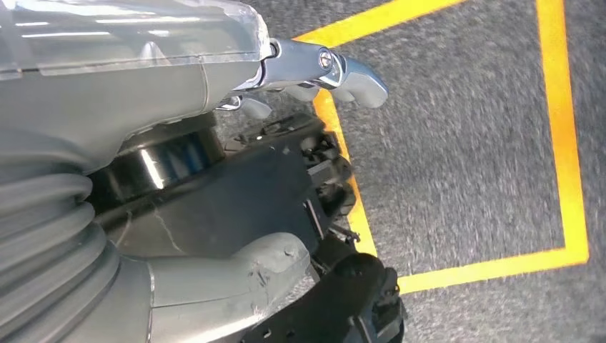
please estimate depth for the spot at (393, 81)
69.5 centimeters
